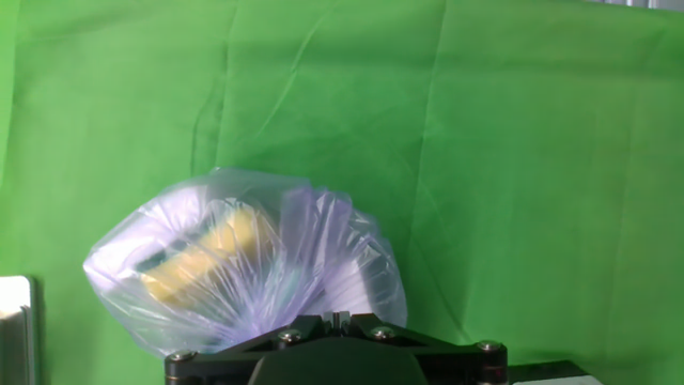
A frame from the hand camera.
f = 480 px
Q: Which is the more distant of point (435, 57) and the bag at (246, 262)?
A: point (435, 57)
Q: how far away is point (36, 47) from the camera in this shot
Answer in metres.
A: 0.428 m
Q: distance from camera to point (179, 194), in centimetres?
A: 33.3 cm
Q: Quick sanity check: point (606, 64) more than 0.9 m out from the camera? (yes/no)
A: no
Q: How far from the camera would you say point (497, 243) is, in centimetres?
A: 43.5 cm
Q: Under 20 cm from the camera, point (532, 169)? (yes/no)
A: no
